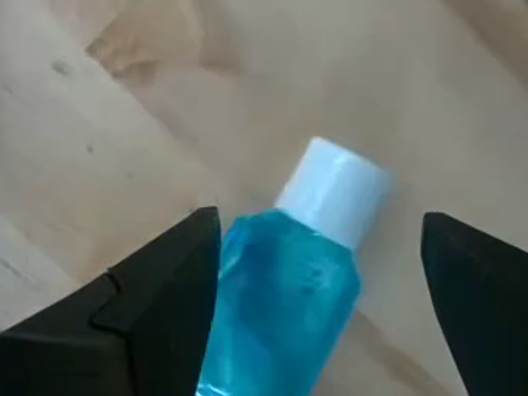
Operator: Counting pixel rows from the top of the image, which of the white cap @ x=336, y=191 or the small teal bottle @ x=288, y=279 has the higher row index?
Robot: the small teal bottle
Operator: Compared with the white cap @ x=336, y=191, does the small teal bottle @ x=288, y=279 have more room between it and the photo's top edge?
Robot: yes
